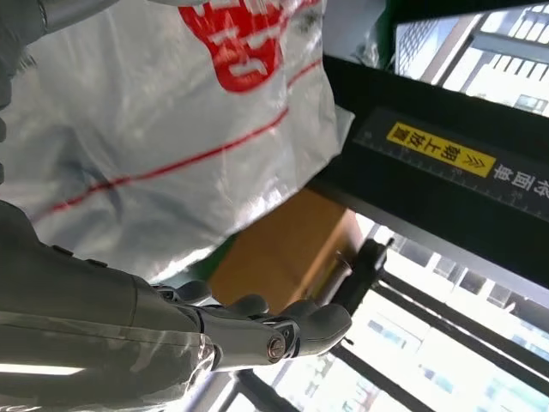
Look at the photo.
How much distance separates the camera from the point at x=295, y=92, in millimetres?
Approximately 296 mm.

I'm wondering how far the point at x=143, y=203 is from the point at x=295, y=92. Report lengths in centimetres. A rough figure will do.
Around 15 cm.

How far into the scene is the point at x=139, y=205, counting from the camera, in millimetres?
Looks like 214 mm.

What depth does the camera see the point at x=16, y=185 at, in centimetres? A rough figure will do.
It's about 18 cm away.

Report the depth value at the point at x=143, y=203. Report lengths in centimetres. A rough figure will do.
I'd estimate 21 cm.

